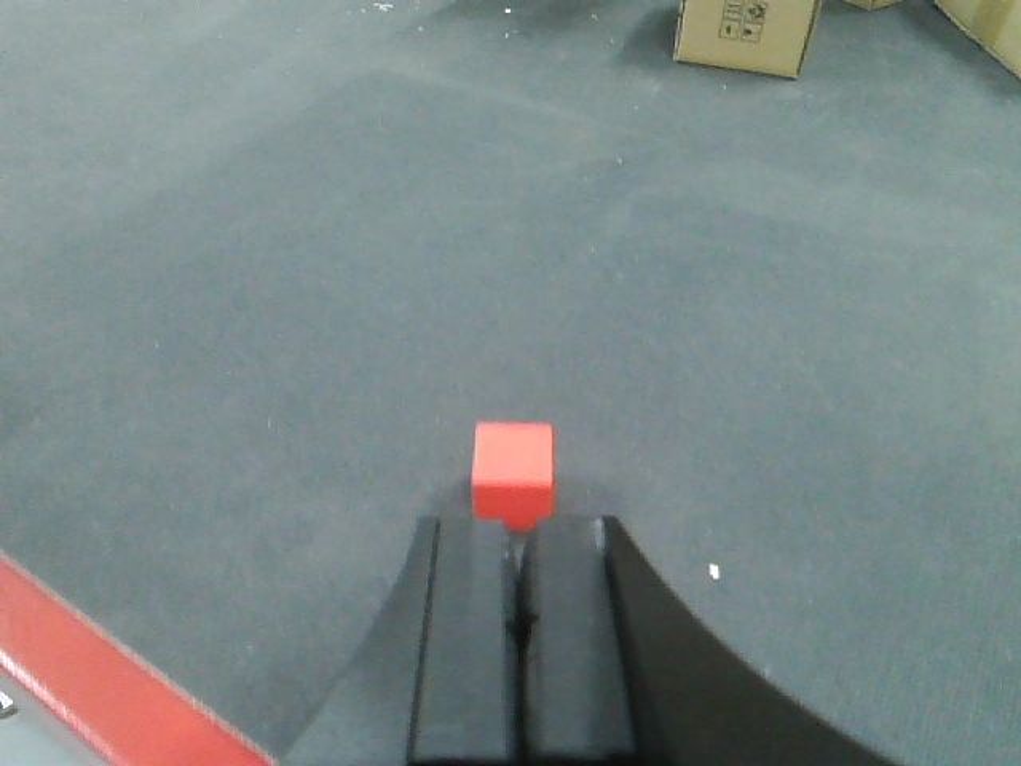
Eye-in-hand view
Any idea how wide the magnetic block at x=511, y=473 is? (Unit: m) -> 0.036 metres
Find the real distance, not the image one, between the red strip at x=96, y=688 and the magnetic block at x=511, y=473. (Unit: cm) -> 18.3 centimetres
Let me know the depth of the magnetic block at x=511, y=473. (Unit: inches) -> 13.7 inches
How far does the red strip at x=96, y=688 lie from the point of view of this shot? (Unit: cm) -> 30.9 centimetres
